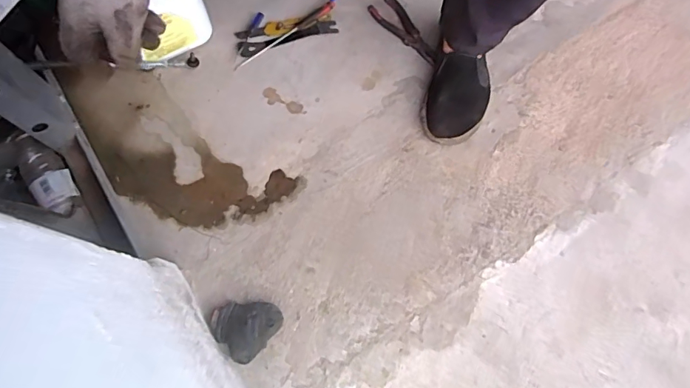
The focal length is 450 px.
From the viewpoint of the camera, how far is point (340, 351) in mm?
713

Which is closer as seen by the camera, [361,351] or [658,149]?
[361,351]

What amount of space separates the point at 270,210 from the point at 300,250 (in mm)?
85

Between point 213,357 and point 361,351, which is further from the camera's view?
point 361,351

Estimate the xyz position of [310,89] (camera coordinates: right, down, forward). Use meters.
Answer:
(-0.066, -0.195, 0.833)

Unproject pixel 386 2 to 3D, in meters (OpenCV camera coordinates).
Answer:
(0.079, -0.373, 0.868)

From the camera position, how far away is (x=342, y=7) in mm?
879

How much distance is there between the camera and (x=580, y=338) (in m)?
0.773

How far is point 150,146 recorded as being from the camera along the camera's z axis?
79.6 centimetres

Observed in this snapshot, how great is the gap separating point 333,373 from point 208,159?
405 millimetres

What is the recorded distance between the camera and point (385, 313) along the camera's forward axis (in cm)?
73.1

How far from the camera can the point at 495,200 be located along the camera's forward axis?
784 millimetres

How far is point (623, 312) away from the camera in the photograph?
0.790 meters

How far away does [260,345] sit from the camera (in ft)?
2.242

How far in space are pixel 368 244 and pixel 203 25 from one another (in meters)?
0.493

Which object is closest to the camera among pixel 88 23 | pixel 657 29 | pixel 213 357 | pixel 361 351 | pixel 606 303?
pixel 88 23

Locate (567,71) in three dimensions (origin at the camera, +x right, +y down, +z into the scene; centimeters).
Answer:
(40.3, -22.6, 85.4)

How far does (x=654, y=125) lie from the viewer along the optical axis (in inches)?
32.53

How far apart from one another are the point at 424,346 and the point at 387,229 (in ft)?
0.607

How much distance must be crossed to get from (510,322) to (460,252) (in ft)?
0.425

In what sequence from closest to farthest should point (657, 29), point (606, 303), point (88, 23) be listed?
point (88, 23) < point (606, 303) < point (657, 29)

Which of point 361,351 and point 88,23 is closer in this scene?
point 88,23

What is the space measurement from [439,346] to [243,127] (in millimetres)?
485
